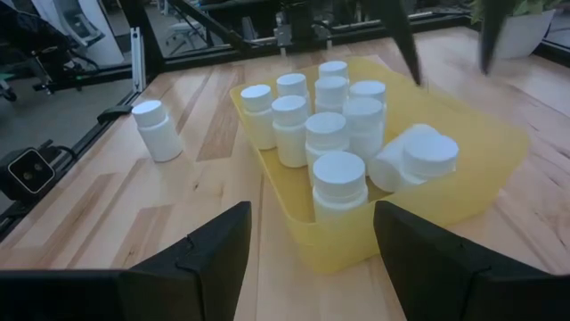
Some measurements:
[request] Is a finger opening of 50 millimeters wide enough for the cap at (256, 94)?
[reply] yes
[request] camera-relative depth of the cap at (256, 94) versus the yellow basket at (337, 241): farther or closer?
[reply] farther
[request] If the yellow basket at (337, 241) were slid to the cap at (256, 94), which way would it move in the image, down or up?
[reply] up
[request] If the gripper picked up the bottle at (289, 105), would it bring it closer to the camera or farther from the camera to place it at the yellow basket at (337, 241)?
[reply] closer
[request] With the bottle as the reference, is the yellow basket at (337, 241) down or up on screen?
[reply] down
